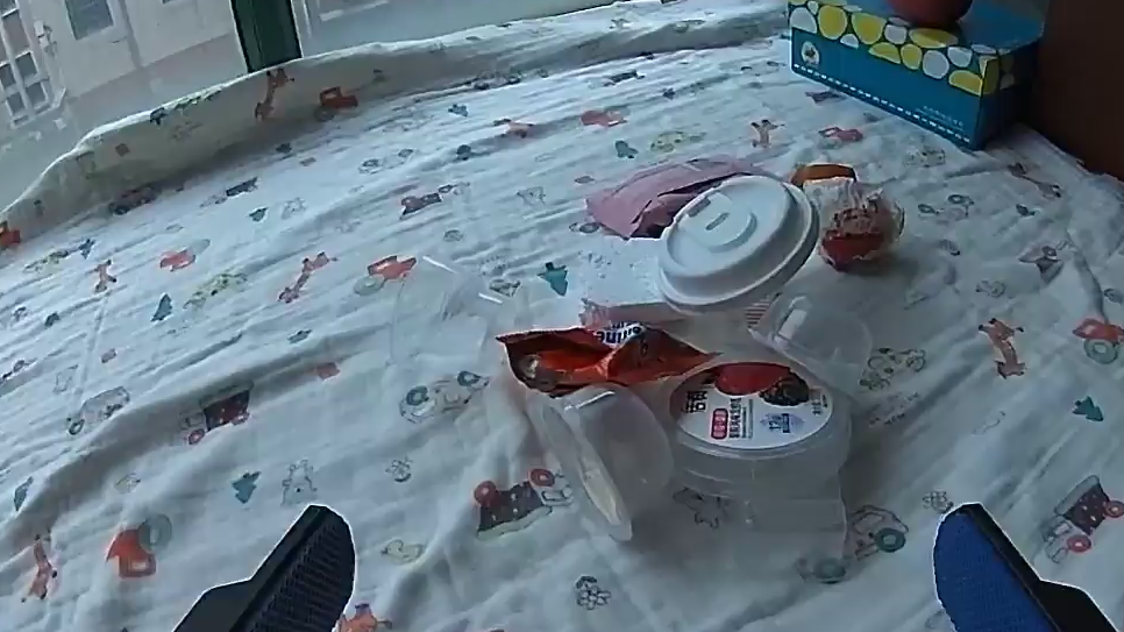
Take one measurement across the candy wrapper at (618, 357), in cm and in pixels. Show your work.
True size ≈ 9.4 cm
Opposite edges: (510, 365), (702, 352)
Size in the image = √((702 - 510)² + (365 - 352)²) = 192 px
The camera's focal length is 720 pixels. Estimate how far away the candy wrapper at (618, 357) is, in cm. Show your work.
Distance from the camera = focal length · true size / size in the image = 720 · 9.4 / 192 = 35.2 cm
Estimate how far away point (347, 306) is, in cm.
42.7
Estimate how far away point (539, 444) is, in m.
0.34
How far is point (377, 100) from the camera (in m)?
0.65
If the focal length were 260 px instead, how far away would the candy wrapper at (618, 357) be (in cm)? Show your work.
Distance from the camera = focal length · true size / size in the image = 260 · 9.4 / 192 = 12.7 cm
